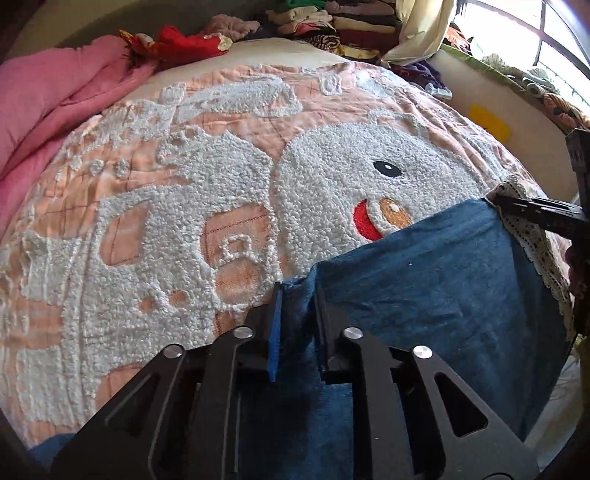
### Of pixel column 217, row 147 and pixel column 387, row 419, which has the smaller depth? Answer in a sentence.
Comparing how far pixel column 217, row 147 and pixel column 387, row 419 are from the camera, the nearer is pixel column 387, row 419.

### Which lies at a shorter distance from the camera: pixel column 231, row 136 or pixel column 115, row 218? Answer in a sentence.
Looking at pixel column 231, row 136 and pixel column 115, row 218, the camera sits closer to pixel column 115, row 218.

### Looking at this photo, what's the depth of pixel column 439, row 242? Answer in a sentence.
The estimated depth of pixel column 439, row 242 from the camera is 129 millimeters.

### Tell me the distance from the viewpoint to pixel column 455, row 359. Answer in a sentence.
Pixel column 455, row 359 has a depth from the camera of 87 millimeters.

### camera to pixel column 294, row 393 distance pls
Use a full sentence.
The distance from the camera to pixel column 294, row 393 comes out to 82 millimeters.

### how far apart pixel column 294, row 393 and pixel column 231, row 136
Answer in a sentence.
Measured in 3D, the distance from pixel column 294, row 393 to pixel column 231, row 136 is 226 millimeters.

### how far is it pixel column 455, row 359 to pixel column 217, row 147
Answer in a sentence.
The straight-line distance between pixel column 455, row 359 and pixel column 217, row 147 is 252 millimeters.

